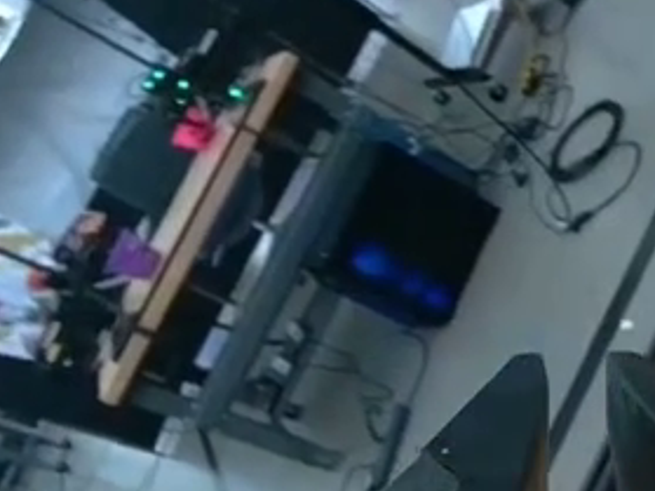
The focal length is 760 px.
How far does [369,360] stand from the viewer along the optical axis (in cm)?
291.5

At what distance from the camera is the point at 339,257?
2.437 m

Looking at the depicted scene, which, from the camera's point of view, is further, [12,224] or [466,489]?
[12,224]

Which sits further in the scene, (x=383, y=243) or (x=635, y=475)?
(x=383, y=243)

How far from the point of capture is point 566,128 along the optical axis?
7.884ft

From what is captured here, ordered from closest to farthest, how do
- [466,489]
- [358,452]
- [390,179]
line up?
[466,489] → [390,179] → [358,452]

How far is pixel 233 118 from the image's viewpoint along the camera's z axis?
2.772 metres

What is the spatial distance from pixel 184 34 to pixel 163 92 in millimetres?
424

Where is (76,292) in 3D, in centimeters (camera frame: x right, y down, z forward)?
(-86.0, 16.9, 294.0)

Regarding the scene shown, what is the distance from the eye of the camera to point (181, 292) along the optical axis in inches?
113.86

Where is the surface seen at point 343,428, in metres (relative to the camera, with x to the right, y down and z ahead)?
(0.069, 0.679, 2.860)

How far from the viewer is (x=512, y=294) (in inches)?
87.95

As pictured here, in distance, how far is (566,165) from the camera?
90.37 inches

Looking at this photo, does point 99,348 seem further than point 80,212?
No

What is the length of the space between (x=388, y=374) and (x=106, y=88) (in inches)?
97.32

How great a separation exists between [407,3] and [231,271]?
157.3 cm

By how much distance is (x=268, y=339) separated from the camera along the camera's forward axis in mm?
3116

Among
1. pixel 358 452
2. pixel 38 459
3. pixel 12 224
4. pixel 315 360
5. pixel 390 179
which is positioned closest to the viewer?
pixel 390 179

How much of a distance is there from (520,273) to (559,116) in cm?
59.4

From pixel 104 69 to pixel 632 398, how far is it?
4.511 metres

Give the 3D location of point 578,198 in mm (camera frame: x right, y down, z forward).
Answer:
(734, -140, 2146)

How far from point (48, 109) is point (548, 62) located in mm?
2750

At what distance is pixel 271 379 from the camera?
297.3 centimetres
